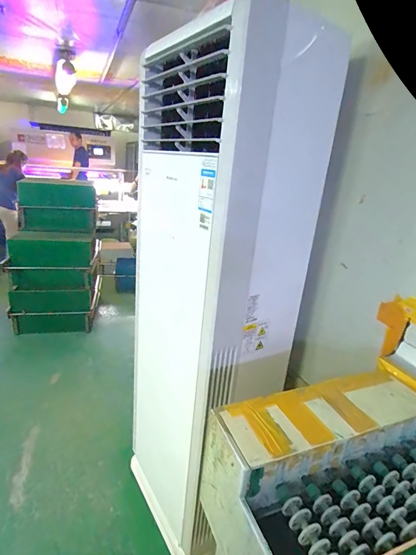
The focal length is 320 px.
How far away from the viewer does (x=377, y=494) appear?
617 mm

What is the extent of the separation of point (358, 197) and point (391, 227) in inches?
5.39

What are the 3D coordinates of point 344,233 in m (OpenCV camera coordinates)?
(0.437, -0.143, 1.039)

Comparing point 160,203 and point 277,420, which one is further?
point 160,203

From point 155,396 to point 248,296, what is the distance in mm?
971

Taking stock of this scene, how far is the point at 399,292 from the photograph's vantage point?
929mm

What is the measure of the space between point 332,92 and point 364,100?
19.7cm

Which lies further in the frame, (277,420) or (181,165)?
(181,165)

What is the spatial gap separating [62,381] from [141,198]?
172.3 cm

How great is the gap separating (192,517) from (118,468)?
582 millimetres

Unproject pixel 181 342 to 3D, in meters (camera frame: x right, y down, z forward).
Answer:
(-0.136, 0.325, 1.614)

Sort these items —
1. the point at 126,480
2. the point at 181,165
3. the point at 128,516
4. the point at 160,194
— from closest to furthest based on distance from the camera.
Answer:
the point at 181,165
the point at 160,194
the point at 128,516
the point at 126,480

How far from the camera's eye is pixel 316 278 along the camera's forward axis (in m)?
1.15

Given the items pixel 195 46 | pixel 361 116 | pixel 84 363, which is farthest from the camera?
pixel 84 363

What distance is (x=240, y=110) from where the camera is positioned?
2.426 feet

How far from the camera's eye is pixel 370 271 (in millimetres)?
988

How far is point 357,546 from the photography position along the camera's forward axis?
0.53m

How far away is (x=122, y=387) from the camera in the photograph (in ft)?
7.42

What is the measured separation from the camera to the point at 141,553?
1378mm

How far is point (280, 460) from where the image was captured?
57.5 cm

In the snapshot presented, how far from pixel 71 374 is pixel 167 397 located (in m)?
1.15

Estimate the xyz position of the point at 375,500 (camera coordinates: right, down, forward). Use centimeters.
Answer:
(30.5, 40.8, 60.8)

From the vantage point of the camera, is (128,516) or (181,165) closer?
(181,165)
